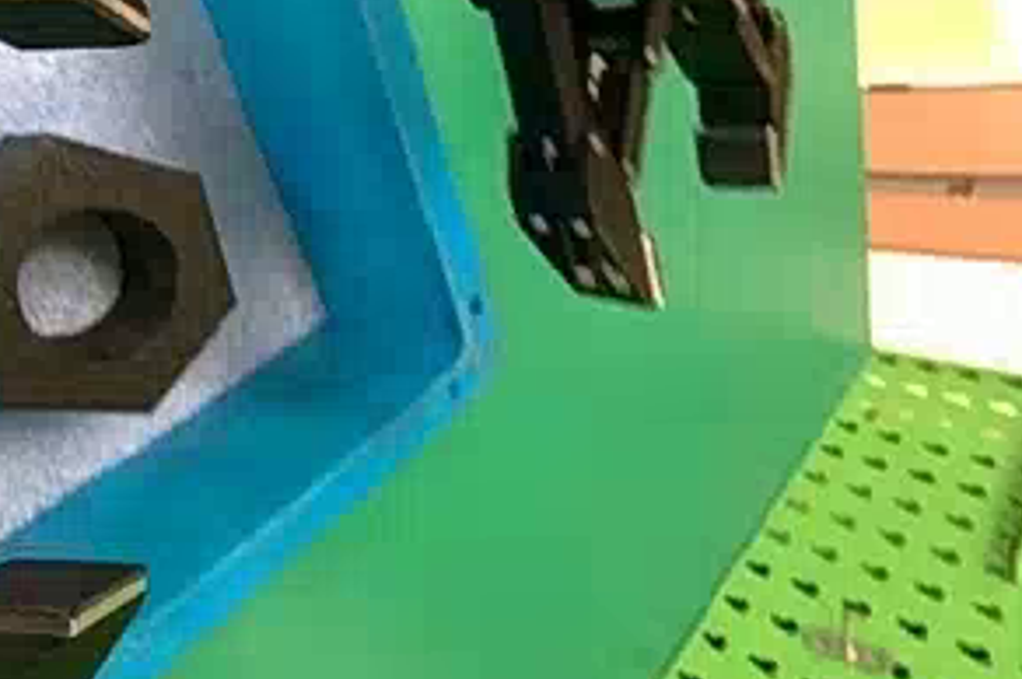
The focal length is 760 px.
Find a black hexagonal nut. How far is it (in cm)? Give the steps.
Pixel: (43, 180)
Edge pixels: (64, 141), (64, 407)
Apparent size = 407 - 141 = 266 px
Physical size: about 8.5 cm
Distance = focal length * physical size / apparent size = 760 * 8.5 / 266 = 24.3 cm
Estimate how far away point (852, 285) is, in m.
0.95
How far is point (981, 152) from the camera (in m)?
2.17
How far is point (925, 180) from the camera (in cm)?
168.4
